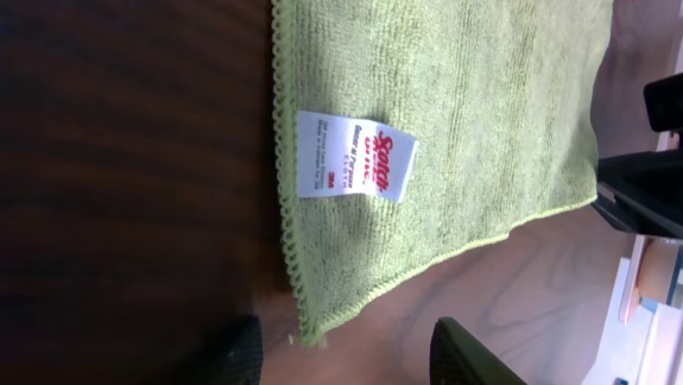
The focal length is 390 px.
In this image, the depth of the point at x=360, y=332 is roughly 134 millimetres.
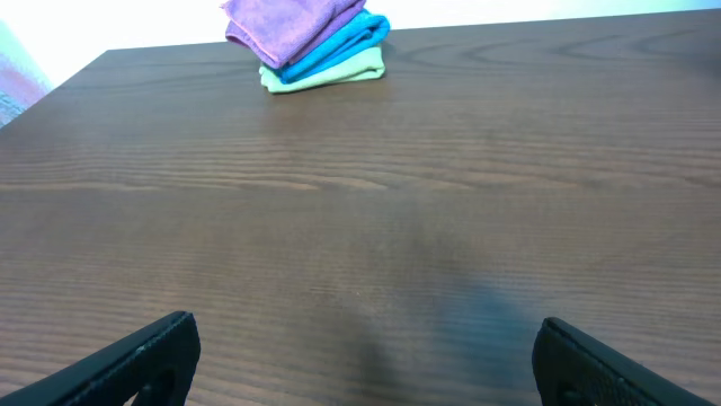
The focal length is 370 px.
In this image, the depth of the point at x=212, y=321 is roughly 250 millimetres.
